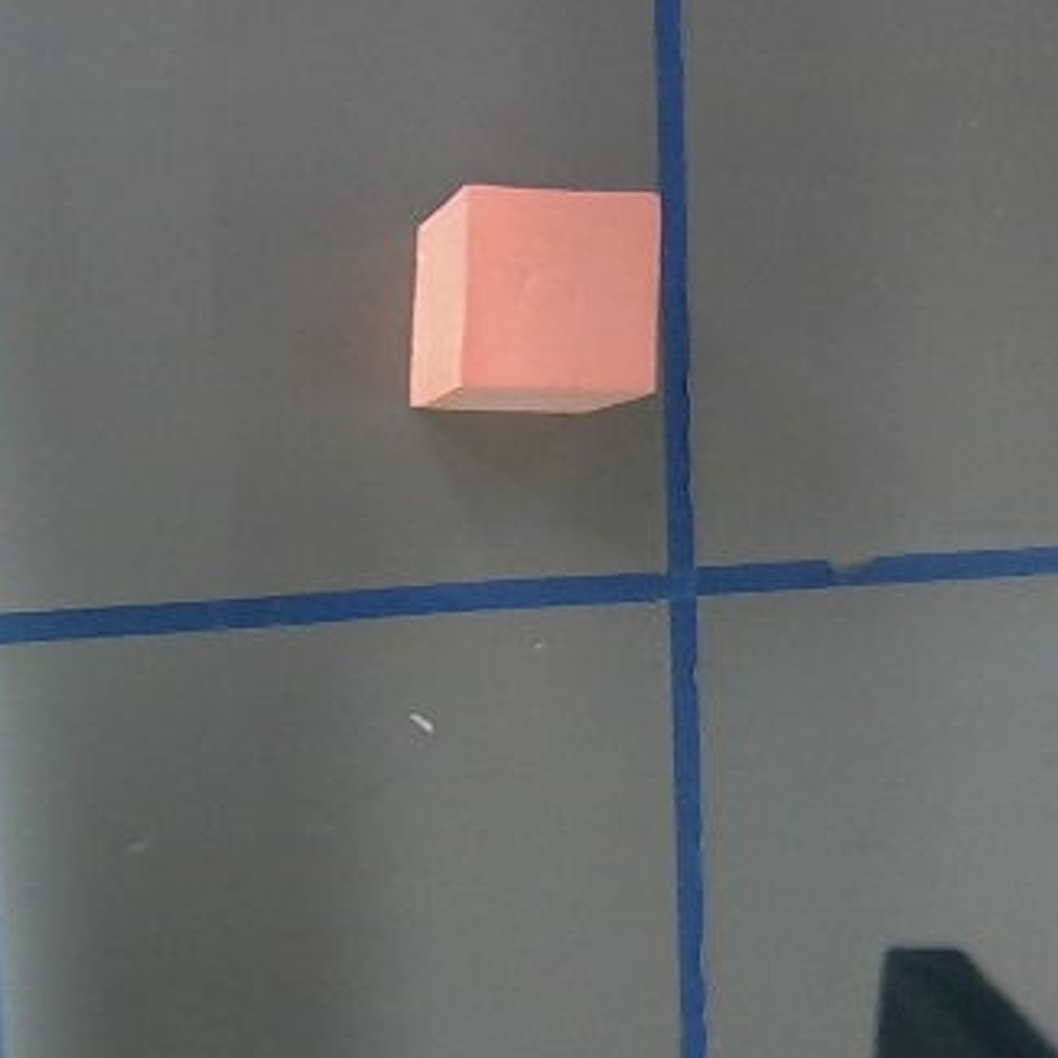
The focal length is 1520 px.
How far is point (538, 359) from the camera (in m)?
0.447
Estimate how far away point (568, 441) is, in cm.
51.2
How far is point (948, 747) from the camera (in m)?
0.539
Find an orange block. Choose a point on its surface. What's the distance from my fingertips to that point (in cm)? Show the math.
Where the fingertips would meet: pixel (415, 986), depth ~ 15.9 cm
Orange block: pixel (535, 278), depth ~ 44.6 cm
Ahead = object depth - fingertip depth = 44.6 - 15.9 = 28.7 cm
Right of the fingertips ~ 5.6 cm
Down from the fingertips ~ -13.8 cm
Distance = sqrt(ahead**2 + right**2 + down**2) = sqrt(28.7**2 + 5.6**2 + (-13.8)**2) = 32.3 cm
